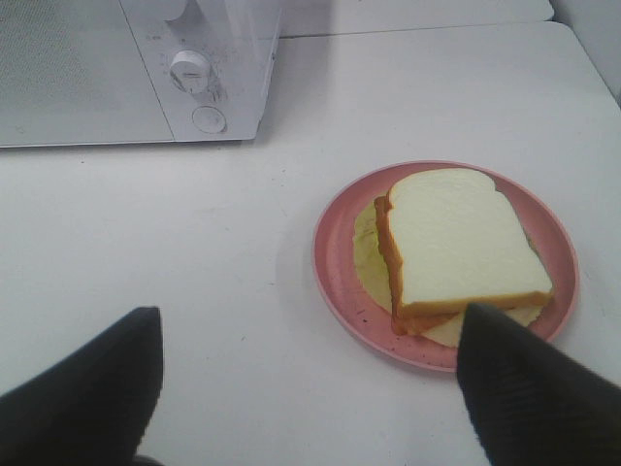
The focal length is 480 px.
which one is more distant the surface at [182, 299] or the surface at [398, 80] The surface at [398, 80]
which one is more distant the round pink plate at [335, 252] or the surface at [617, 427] The round pink plate at [335, 252]
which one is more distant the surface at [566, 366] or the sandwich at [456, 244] The sandwich at [456, 244]
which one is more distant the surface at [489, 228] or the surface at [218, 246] The surface at [218, 246]
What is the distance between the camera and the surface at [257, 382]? 37.0 cm
